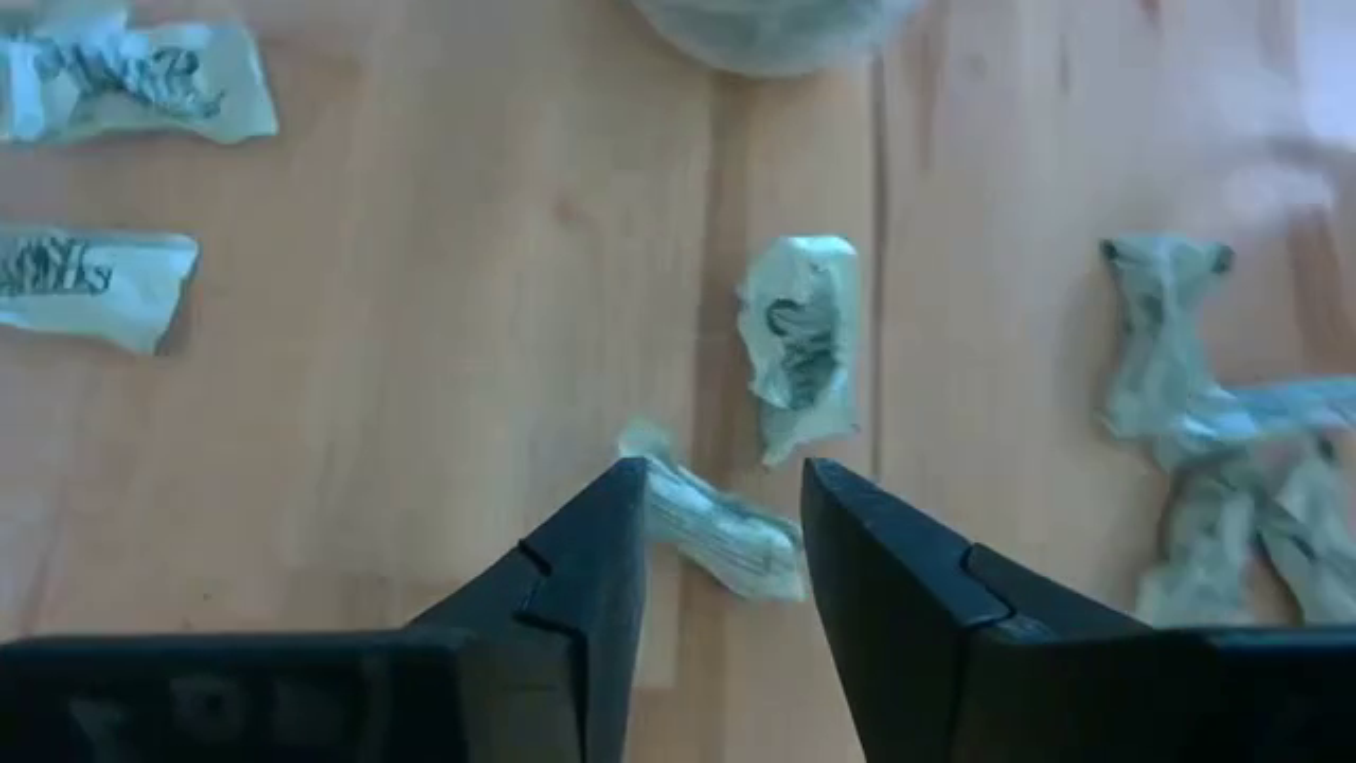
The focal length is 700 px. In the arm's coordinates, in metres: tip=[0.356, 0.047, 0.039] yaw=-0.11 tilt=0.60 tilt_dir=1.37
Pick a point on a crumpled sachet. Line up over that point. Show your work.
Crumpled sachet: at (712, 526)
Going straight down, the gripper lands at: (709, 509)
Gap right in the picture ~ 0.001 m
Gap up in the picture ~ -0.004 m
Picture right, in the arm's axes = (cos(yaw), sin(yaw)) = (cos(-0.11), sin(-0.11)) = (0.994, -0.110)
Picture up, in the arm's axes = (-sin(yaw), cos(yaw)) = (0.110, 0.994)
Move = gap right * picture right + gap up * picture up = 0.001 * (0.994, -0.110) + (-0.004) * (0.110, 0.994) = (0.001, -0.004) m
Target = tip + move = (0.356, 0.047) + (0.001, -0.004) = (0.357, 0.043) m
Length of the move = sqrt(0.001**2 + (-0.004)**2) = 0.004 m
Lined up before moving (within 0.02 m)? 0.004 < 0.02, so yes
